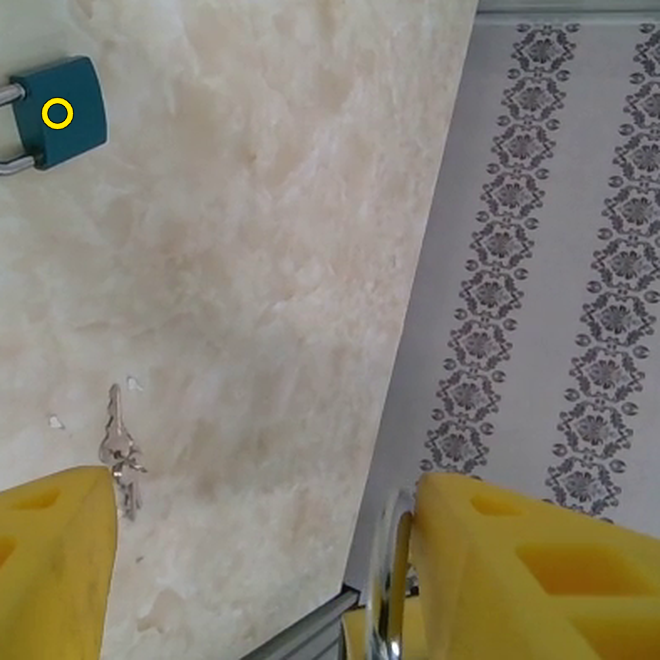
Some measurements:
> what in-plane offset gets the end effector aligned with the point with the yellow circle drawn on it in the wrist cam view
Left 8.1 centimetres, up 1.2 centimetres.
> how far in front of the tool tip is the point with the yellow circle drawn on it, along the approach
18.5 centimetres.
